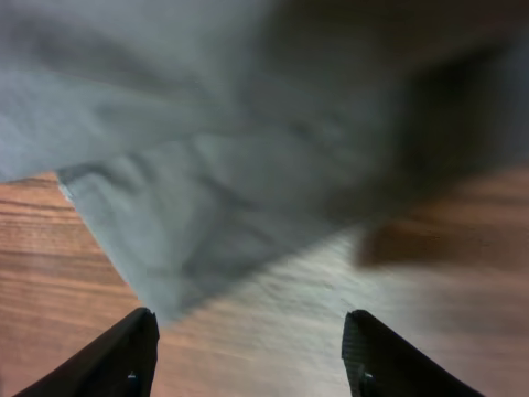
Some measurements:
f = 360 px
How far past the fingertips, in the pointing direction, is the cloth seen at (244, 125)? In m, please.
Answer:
The cloth seen at (244, 125) is 0.034 meters ahead.
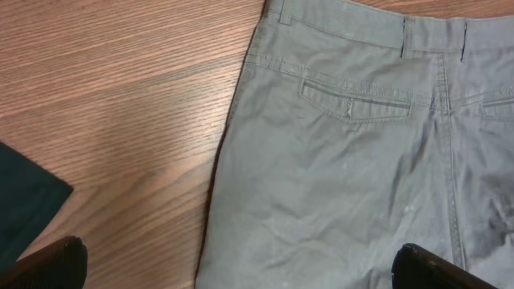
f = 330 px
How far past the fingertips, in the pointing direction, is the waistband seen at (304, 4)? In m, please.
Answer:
The waistband seen at (304, 4) is 0.317 meters ahead.
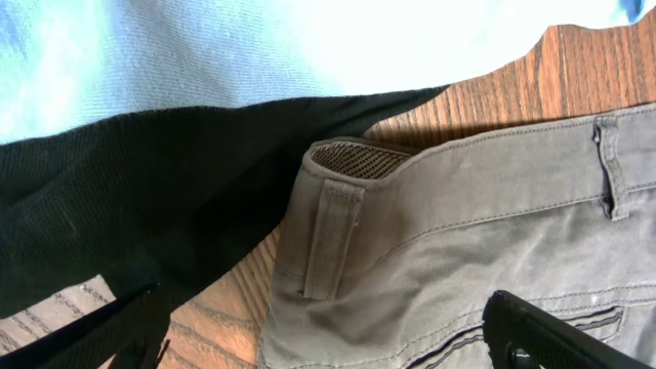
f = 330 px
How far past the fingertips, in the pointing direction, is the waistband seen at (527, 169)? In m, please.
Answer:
The waistband seen at (527, 169) is 0.065 meters ahead.
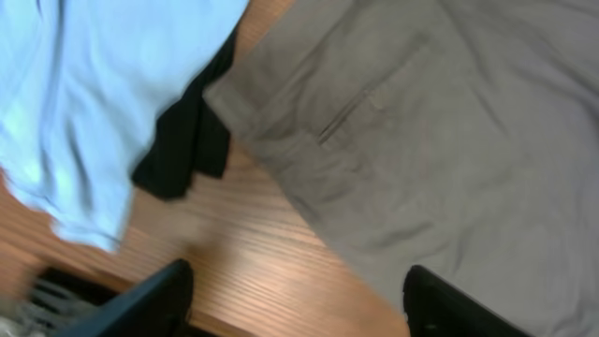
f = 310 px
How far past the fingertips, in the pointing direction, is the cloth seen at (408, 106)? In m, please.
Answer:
The cloth seen at (408, 106) is 0.207 meters ahead.
